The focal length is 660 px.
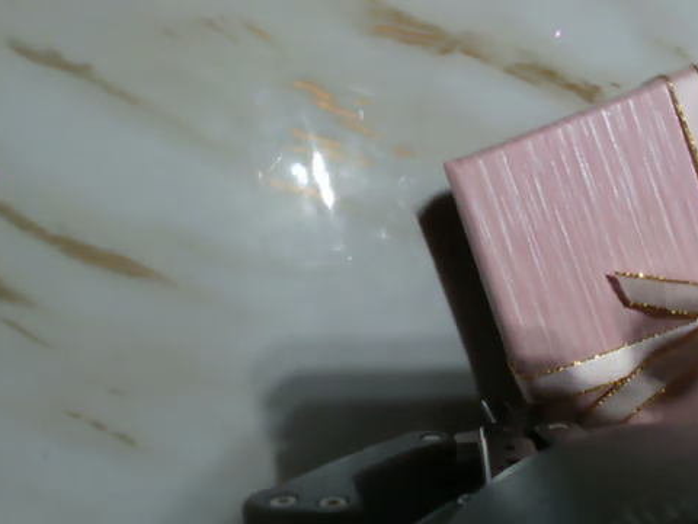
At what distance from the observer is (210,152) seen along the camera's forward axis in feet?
0.84

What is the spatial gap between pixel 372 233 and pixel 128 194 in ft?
0.31

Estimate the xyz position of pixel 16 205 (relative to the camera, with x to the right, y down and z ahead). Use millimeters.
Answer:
(-122, -21, 253)

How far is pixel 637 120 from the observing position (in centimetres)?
18.7

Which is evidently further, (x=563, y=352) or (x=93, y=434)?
(x=93, y=434)

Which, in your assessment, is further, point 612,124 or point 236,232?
point 236,232

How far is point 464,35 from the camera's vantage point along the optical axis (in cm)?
26.5

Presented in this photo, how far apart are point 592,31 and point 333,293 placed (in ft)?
0.50

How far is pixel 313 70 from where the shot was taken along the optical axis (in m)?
0.26

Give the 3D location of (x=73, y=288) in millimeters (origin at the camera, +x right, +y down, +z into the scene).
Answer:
(-102, 10, 254)

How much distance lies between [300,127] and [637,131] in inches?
5.01

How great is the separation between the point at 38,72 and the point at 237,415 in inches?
5.84

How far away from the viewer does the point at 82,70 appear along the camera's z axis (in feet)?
0.84

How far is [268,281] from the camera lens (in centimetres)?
25.8

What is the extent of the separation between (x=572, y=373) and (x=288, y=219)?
0.12 meters

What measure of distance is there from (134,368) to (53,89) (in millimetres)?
108

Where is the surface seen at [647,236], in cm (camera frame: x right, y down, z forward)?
(8.7, -0.7, 18.7)

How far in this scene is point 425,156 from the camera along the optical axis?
263mm

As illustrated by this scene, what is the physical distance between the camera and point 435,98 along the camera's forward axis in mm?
264

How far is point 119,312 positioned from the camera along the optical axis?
255 millimetres

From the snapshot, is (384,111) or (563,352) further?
(384,111)
